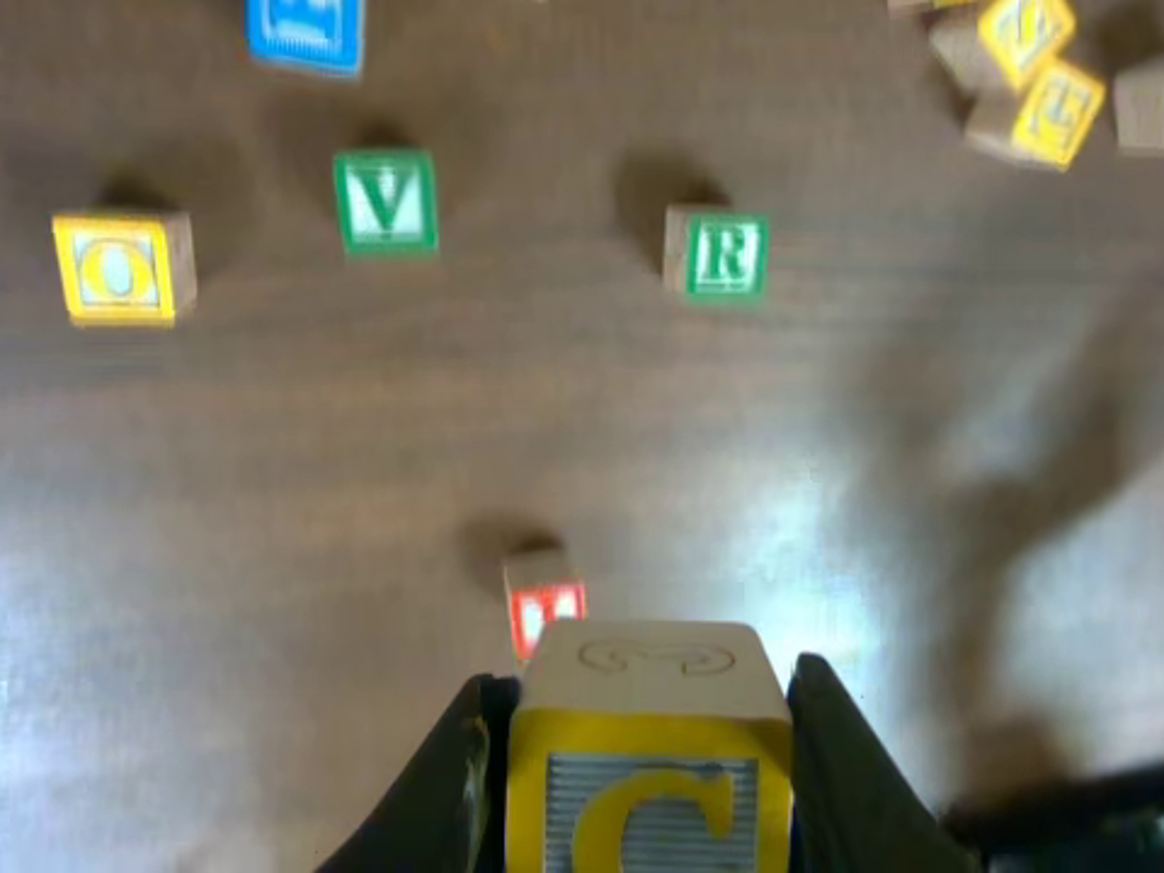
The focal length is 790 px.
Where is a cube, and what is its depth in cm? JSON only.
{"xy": [124, 253], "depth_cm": 24.1}
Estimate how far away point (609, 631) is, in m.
0.104
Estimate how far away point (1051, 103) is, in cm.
29.5
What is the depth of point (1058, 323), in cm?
37.0
